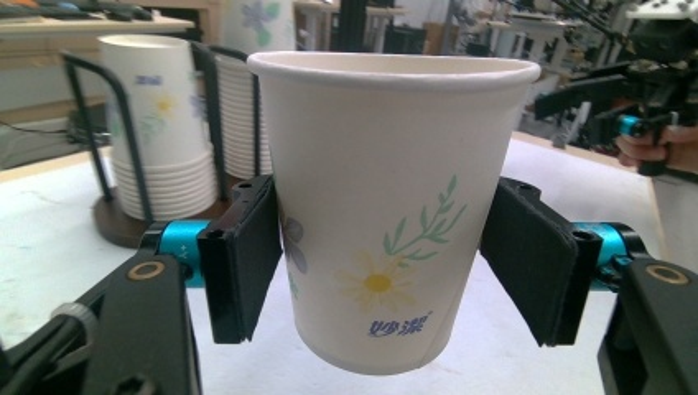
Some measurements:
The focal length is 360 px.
Find the depth of point <231, 65>. [inches] Round it. Tell me briefly. -> I'd estimate 11 in.
depth of point <112, 127>
[inches] Round it. Tell me briefly. -> It's about 10 in away.
What's the camera depth reading for point <193, 178>, in inches? Round it. Tell me briefly. -> Somewhere near 11 in.
Straight-line distance, point <112, 127> to point <231, 65>, in inches? Round it. Tell me briefly. -> Roughly 4 in in a straight line.
Compute the depth of point <27, 285> in camera coordinates. [inches] Round it. Tell me briefly. -> Its depth is about 9 in.
